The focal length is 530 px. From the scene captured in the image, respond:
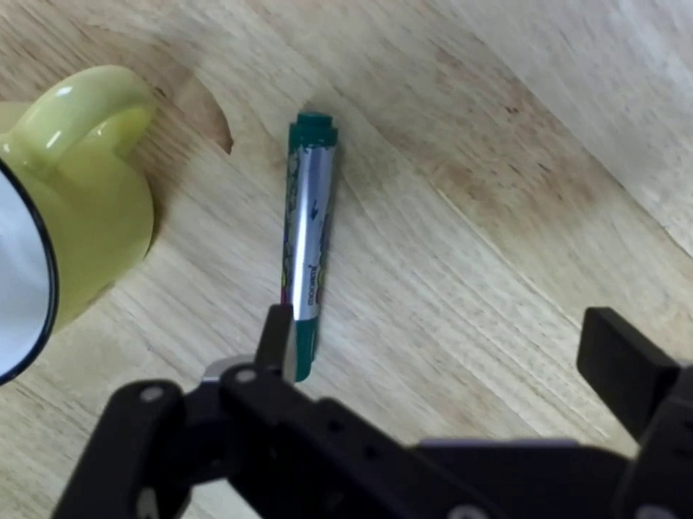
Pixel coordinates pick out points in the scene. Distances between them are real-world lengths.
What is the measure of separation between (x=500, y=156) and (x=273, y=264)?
0.109m

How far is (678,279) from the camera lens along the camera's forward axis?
0.227m

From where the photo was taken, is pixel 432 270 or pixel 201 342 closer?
pixel 432 270

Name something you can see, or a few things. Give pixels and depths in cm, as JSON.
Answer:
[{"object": "yellow cup", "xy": [99, 210], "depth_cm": 18.7}, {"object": "marker", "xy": [309, 231], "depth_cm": 21.7}, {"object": "light wooden table", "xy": [491, 274], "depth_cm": 23.4}]

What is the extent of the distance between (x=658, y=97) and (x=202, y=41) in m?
0.181

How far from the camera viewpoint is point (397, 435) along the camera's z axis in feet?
0.864

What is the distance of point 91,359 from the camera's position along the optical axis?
0.871 ft

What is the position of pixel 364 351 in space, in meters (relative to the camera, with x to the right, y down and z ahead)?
(0.009, 0.044, 0.251)

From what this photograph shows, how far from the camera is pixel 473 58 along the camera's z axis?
0.208 m

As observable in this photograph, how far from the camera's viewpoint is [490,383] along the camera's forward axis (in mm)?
250

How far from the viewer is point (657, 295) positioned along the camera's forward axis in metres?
0.230

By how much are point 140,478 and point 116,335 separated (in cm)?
19.3

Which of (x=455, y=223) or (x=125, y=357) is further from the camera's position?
(x=125, y=357)

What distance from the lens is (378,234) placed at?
0.764ft

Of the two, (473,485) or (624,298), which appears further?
(624,298)

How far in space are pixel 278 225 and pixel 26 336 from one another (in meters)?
0.105

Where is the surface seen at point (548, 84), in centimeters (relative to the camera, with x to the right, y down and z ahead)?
(7.9, -6.9, 20.9)

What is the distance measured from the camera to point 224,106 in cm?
22.2
